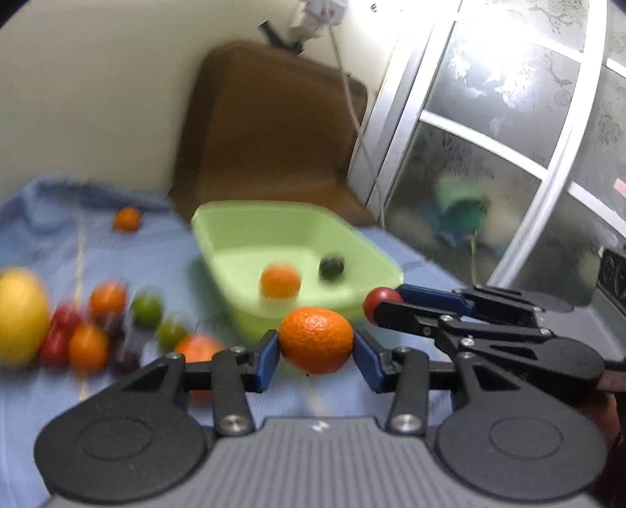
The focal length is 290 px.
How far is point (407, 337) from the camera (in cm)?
28.5
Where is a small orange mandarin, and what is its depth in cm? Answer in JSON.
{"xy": [281, 281], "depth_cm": 24.3}
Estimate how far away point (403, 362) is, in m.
0.10
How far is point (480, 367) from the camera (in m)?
0.08
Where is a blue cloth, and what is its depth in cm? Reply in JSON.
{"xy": [153, 267], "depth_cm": 26.1}
